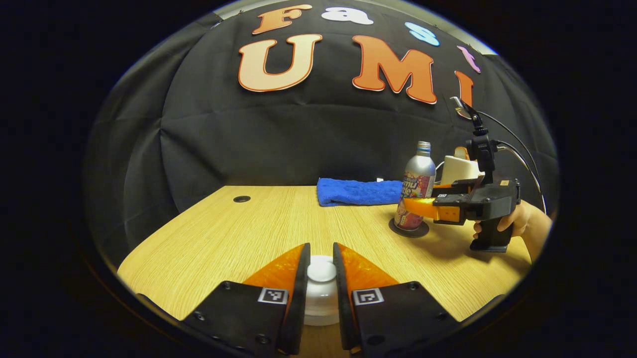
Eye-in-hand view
depth of pixel x=201, y=245
Answer in mm. Answer: 210 millimetres
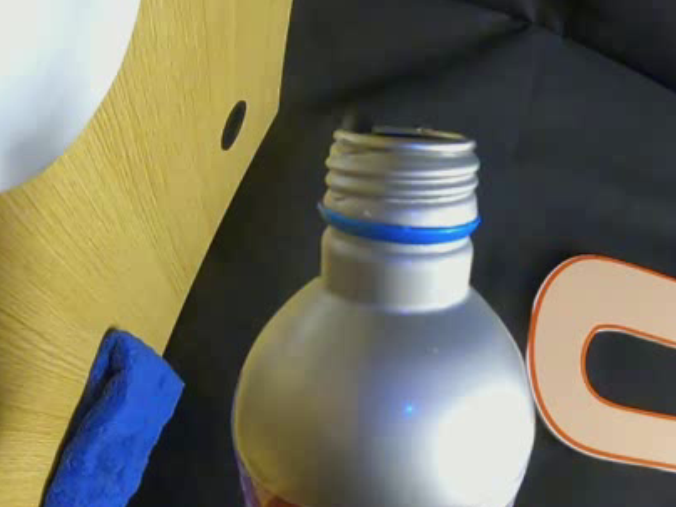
depth of pixel x=656, y=497
Answer in mm. Answer: 441 millimetres
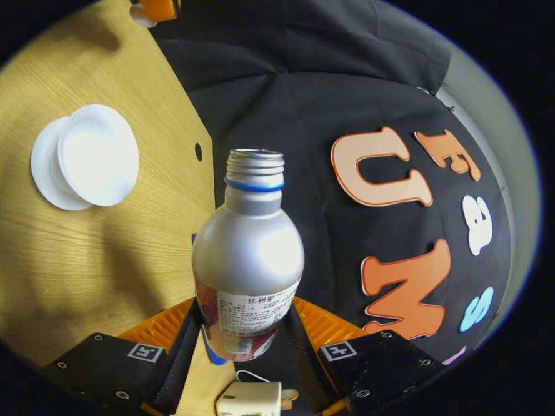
depth of pixel x=110, y=213
Answer in mm. Answer: 183 millimetres
